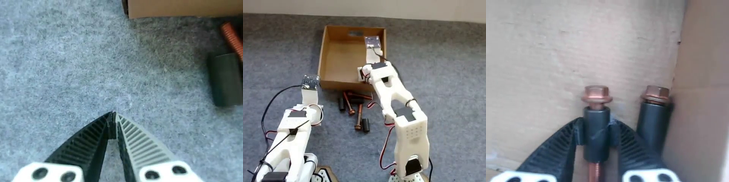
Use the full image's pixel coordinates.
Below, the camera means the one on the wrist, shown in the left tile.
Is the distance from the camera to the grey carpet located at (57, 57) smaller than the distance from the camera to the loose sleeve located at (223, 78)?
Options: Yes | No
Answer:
No
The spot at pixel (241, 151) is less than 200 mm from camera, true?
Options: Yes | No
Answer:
Yes
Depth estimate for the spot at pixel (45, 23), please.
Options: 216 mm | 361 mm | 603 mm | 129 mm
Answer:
129 mm
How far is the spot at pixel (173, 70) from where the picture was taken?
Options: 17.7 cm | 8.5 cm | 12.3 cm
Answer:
12.3 cm
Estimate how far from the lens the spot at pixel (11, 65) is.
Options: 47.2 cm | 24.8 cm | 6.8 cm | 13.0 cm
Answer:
13.0 cm
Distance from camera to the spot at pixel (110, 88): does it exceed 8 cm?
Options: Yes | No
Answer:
Yes
